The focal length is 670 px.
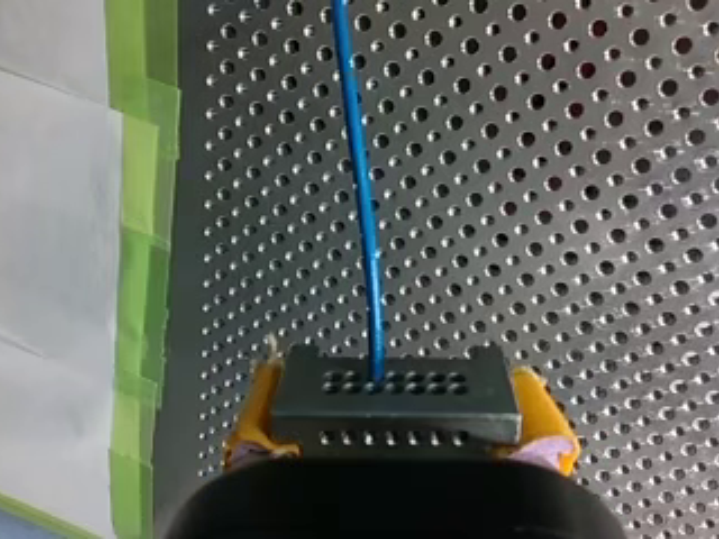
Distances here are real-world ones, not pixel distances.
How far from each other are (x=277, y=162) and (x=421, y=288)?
118 mm

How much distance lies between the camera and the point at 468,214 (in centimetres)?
39.2

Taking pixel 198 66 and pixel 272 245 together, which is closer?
pixel 198 66

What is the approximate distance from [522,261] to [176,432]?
326mm

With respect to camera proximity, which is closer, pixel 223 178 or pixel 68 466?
pixel 223 178

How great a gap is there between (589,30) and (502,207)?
4.01 inches

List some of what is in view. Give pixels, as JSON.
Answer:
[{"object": "dark connector", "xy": [392, 389]}, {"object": "blue cable", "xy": [362, 192]}]

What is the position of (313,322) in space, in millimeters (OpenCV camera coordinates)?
(-31, 36, 463)

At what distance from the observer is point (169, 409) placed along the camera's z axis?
0.549m

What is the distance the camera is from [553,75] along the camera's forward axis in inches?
13.61

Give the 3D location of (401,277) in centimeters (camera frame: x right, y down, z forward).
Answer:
(2.6, 0.5, 42.4)

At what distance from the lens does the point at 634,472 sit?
423 millimetres

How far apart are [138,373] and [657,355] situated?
0.384 m

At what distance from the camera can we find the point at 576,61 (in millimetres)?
339

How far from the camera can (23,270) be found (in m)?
0.552

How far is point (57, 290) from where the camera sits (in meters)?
0.544

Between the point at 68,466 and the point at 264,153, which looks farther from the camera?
the point at 68,466

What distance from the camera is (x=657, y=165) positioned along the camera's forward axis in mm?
345
